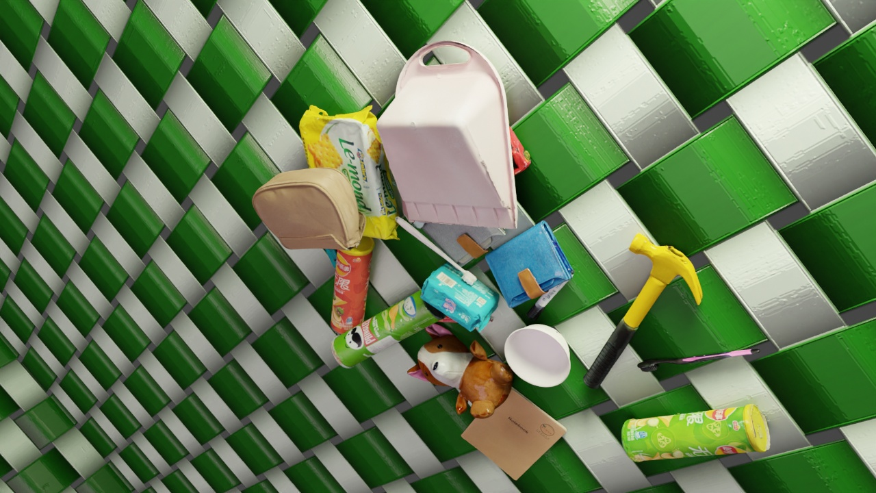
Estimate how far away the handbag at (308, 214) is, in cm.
110.0
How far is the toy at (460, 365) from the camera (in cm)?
118.0
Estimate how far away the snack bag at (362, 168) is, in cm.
112.0
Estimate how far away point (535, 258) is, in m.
1.018
